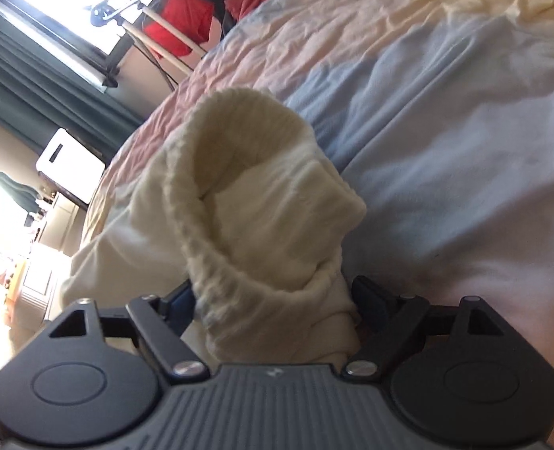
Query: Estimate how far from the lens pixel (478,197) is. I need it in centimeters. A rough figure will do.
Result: Pixel (478,197) sits about 12 centimetres away.
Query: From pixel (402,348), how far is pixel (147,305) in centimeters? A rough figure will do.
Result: My estimate is 8 centimetres.
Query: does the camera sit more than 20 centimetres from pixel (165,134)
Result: yes
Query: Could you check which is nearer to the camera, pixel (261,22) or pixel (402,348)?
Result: The closer one is pixel (402,348).
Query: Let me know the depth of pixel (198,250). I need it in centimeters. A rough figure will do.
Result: It's 10 centimetres away.
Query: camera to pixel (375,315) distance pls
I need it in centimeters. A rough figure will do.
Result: It's about 10 centimetres away.
